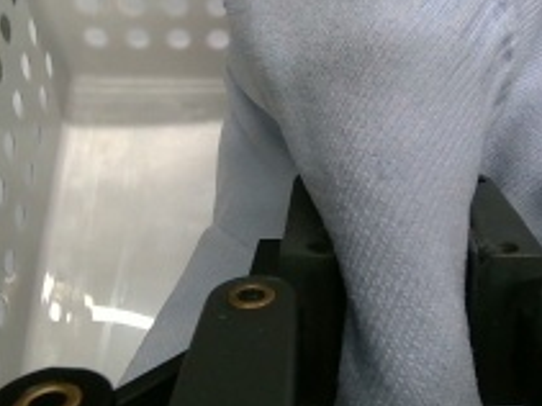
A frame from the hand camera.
The z-distance from the camera to the spot at (x=119, y=350) is 18.2 cm.
Along the camera's viewing axis, the spot at (x=291, y=250) is 8.1 cm out.
In this photo, of the spot at (x=52, y=183) and the spot at (x=499, y=384), the one closer to the camera is the spot at (x=499, y=384).
Along the camera's viewing axis, the spot at (x=340, y=268) is 8.1 cm out.
Measured point to point, the spot at (x=340, y=268) and the spot at (x=119, y=350) are 12.1 cm apart.
Between the spot at (x=101, y=309) and the spot at (x=440, y=160), the one closer to the camera is the spot at (x=440, y=160).
